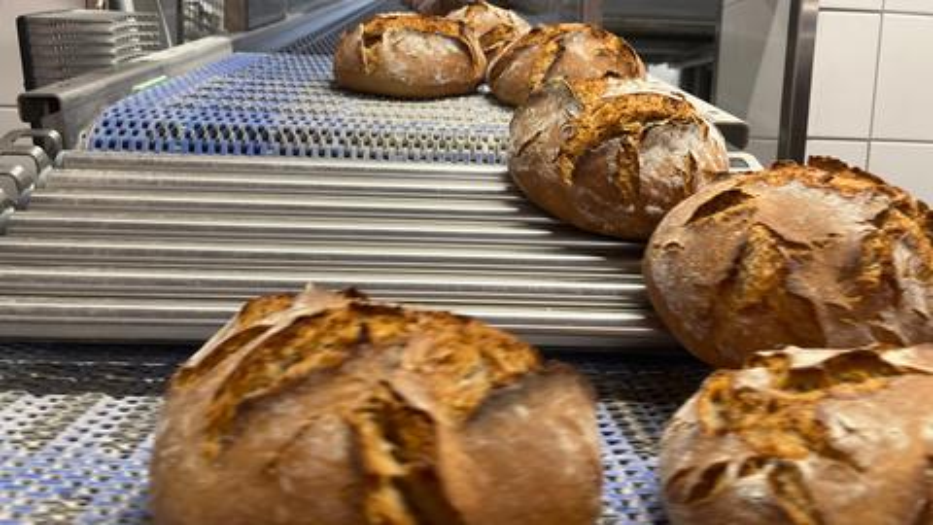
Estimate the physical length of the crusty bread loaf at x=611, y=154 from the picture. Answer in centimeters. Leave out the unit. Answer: 24
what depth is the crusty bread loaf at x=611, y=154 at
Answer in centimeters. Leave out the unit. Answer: 160
